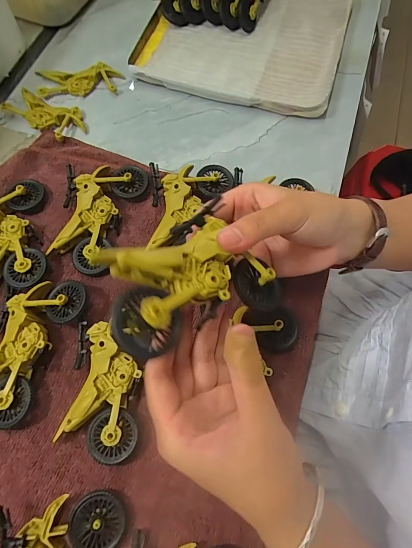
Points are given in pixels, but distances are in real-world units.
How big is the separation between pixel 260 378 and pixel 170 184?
212 mm

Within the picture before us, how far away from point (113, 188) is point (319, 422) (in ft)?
1.00

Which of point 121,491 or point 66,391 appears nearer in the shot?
point 121,491

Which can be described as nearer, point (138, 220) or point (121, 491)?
point (121, 491)

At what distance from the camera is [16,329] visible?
26.0 cm

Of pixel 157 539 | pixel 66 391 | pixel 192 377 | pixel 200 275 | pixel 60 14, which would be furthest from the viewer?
pixel 60 14

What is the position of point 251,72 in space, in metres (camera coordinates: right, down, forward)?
(0.055, -0.248, 0.404)

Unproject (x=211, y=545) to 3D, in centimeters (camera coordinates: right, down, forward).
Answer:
(0.4, 18.3, 22.0)

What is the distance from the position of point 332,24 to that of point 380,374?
17.22 inches

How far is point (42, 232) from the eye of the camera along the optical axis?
314mm

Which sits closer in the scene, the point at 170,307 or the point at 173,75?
the point at 170,307

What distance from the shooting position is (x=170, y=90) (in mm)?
388

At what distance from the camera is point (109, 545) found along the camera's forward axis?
0.715 feet

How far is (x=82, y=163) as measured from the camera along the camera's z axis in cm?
34.3

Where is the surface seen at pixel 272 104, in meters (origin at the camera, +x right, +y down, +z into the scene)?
(0.074, -0.190, 0.366)

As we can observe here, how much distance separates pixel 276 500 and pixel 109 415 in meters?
0.14

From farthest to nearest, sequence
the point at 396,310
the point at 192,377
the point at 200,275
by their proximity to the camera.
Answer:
1. the point at 396,310
2. the point at 192,377
3. the point at 200,275

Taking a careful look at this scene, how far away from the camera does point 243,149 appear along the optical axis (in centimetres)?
35.9

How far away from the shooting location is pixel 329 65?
1.308 feet

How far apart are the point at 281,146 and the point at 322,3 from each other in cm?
25.6

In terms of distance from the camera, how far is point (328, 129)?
1.218 feet

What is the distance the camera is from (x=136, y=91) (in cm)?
39.0

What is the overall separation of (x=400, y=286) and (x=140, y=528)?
1.176 feet
